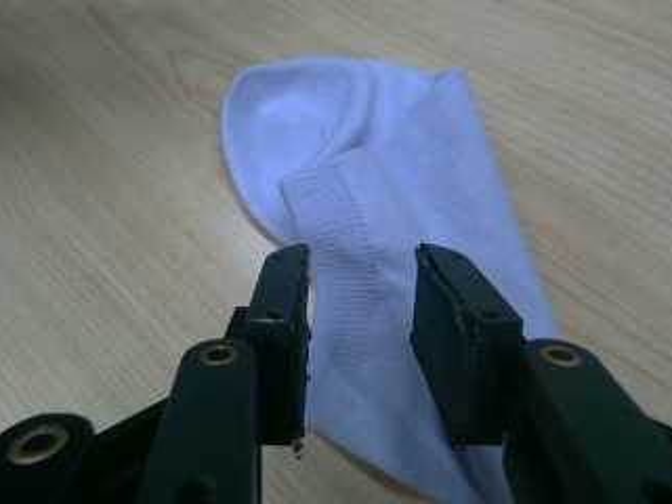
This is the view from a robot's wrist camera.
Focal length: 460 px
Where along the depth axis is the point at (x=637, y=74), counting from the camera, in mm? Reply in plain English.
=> The camera is separated from the point at (x=637, y=74) by 166 mm.
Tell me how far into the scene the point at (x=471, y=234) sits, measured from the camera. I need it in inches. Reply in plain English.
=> Seen from the camera, the point at (x=471, y=234) lies at a depth of 4.6 in.
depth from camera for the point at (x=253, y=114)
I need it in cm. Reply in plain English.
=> In this image, the depth of the point at (x=253, y=114) is roughly 15.7 cm.
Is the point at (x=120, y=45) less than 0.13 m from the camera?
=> no
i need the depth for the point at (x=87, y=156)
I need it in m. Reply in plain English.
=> Measured from the camera, the point at (x=87, y=156) is 0.159 m away.
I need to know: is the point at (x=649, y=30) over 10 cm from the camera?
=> yes
